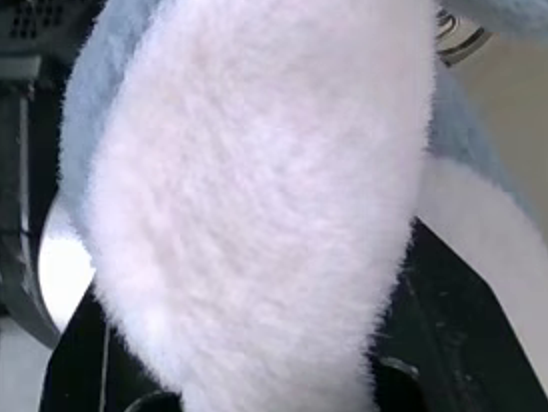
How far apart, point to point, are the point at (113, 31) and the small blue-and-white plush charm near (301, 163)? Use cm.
Just about 2.2 centimeters.

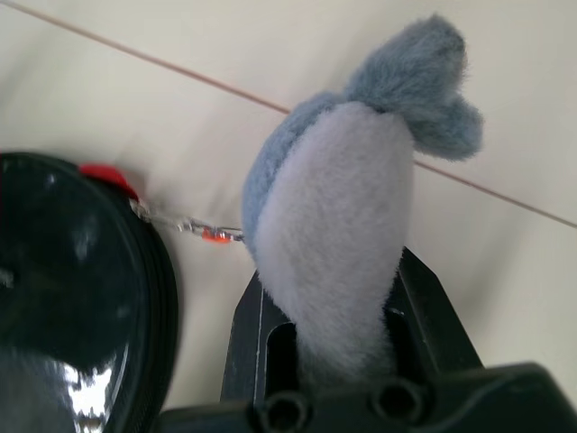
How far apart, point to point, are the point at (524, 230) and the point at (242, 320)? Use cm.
Just about 13.4 centimeters.

